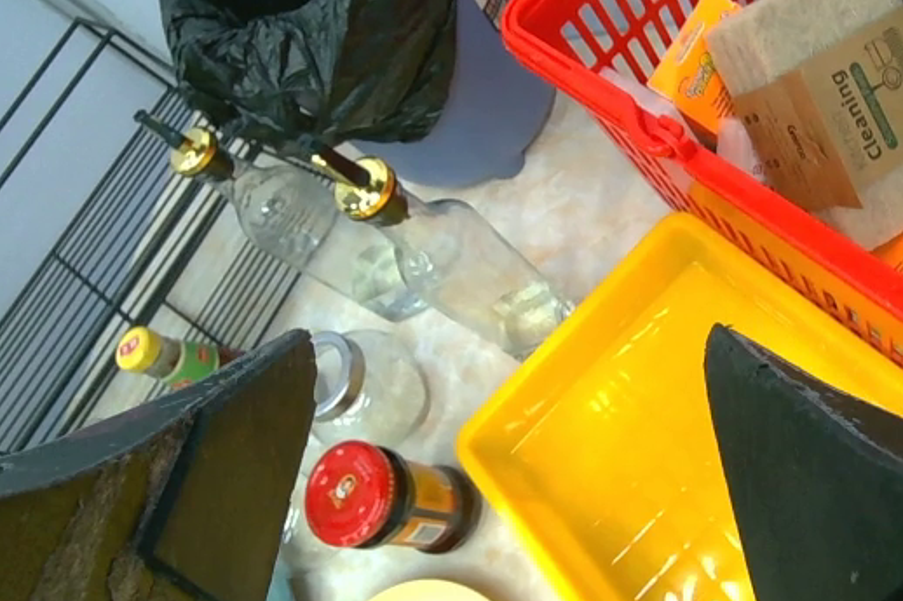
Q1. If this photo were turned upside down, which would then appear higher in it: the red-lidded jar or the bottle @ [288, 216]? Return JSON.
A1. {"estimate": "the red-lidded jar"}

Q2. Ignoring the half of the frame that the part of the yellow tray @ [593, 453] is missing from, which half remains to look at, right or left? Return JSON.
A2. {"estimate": "right"}

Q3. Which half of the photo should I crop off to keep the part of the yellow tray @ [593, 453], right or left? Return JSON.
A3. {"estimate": "left"}

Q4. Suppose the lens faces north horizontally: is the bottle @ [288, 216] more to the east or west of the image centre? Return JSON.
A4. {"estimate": "west"}

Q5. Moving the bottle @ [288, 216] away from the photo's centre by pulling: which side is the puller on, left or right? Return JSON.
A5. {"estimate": "left"}

